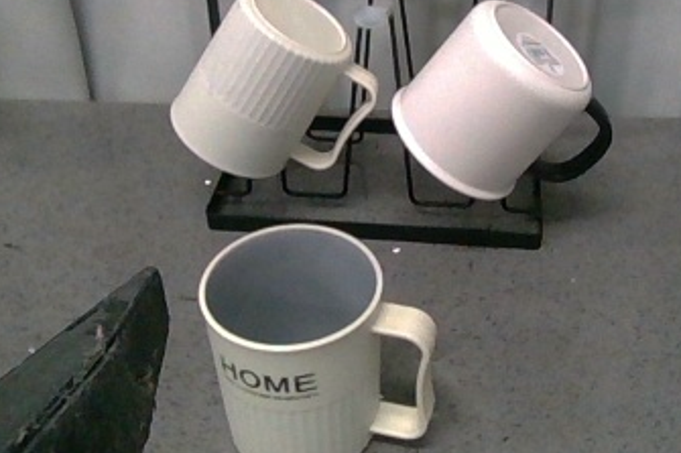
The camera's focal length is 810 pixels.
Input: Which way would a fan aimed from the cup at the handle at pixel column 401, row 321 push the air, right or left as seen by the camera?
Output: right
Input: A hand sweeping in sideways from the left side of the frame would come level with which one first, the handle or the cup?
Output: the cup
